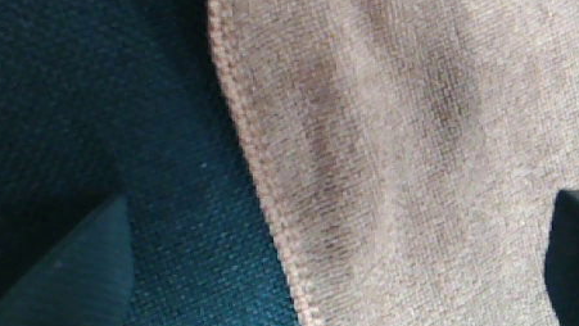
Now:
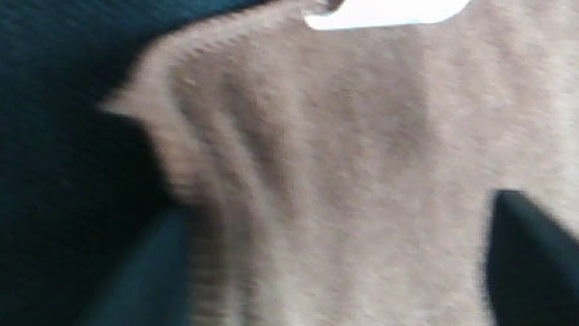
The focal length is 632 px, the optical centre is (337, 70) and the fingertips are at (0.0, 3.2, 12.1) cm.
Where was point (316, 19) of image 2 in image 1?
out of view
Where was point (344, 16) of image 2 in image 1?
out of view
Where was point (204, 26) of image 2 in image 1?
out of view
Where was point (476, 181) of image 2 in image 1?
[576, 48]
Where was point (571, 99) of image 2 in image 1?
out of view
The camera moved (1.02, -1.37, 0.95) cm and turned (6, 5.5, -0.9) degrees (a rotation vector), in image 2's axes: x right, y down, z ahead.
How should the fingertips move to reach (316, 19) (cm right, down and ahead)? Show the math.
In image 1: out of view, so can't triangulate
Depth by eye ≈ 12.3 cm
Right of the camera = (x − centre x) × depth ÷ focal length = (316 − 337) × 12.3 ÷ 632 = -0.4 cm
Down from the camera = (y − centre y) × depth ÷ focal length = (19 − 70) × 12.3 ÷ 632 = -1.0 cm
Offset = (right, down, depth) − fingertips = (-0.4, -1.0, 12.3) − (0.0, 3.2, 12.1) = (-0.4, -4.2, 0.2) cm
Would closing now pinch that exact spot? no
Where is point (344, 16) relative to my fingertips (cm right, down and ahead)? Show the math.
In image 1: out of view, so can't triangulate
Depth by eye ≈ 12.5 cm
Right of the camera = (x − centre x) × depth ÷ focal length = (344 − 337) × 12.5 ÷ 632 = 0.1 cm
Down from the camera = (y − centre y) × depth ÷ focal length = (16 − 70) × 12.5 ÷ 632 = -1.1 cm
Offset = (right, down, depth) − fingertips = (0.1, -1.1, 12.5) − (0.0, 3.2, 12.1) = (0.1, -4.3, 0.4) cm
Would closing now pinch that exact spot? no
